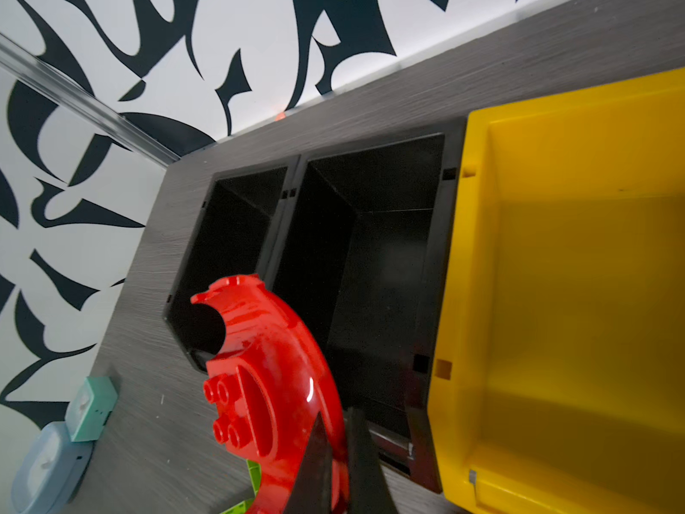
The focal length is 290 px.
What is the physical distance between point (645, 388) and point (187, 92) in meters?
0.61

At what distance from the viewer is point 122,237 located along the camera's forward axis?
1.908 ft

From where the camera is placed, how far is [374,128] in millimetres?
312

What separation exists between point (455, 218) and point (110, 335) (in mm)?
579

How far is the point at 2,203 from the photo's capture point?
45.1 centimetres

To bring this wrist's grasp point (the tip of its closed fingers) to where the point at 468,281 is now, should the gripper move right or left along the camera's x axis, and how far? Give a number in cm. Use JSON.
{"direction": "right", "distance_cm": 5.6}

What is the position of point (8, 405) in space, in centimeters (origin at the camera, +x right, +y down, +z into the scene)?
(-53.3, 22.2, 45.1)

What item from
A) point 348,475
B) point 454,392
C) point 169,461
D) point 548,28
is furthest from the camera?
point 169,461

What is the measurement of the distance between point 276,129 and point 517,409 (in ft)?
1.35

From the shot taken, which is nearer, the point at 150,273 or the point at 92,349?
the point at 150,273

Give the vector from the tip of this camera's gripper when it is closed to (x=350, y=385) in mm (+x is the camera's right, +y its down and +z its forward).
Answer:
(7, 39, 120)

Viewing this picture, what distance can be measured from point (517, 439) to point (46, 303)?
0.69 metres

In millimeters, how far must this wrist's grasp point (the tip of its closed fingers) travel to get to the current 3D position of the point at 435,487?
78

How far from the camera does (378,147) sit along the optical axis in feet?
0.60

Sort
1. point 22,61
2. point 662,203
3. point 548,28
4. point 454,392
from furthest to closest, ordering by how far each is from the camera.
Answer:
1. point 22,61
2. point 548,28
3. point 662,203
4. point 454,392

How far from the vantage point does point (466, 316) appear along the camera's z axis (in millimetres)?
123

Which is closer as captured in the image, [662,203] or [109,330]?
[662,203]

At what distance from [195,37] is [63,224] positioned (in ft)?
1.30

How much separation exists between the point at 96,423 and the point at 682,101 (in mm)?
609

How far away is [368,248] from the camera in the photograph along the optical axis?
0.808 feet

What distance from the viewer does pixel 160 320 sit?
41.2cm

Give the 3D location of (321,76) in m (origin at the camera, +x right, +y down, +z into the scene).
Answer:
(-0.029, -0.227, 0.390)

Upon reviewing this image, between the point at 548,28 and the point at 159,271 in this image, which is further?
the point at 159,271

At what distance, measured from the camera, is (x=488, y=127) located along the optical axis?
0.478 feet

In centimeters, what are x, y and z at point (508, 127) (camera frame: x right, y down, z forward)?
(8.3, -6.0, 14.5)

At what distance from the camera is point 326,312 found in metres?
0.23

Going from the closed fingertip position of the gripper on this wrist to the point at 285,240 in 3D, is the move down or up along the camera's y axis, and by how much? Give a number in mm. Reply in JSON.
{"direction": "up", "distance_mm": 62}
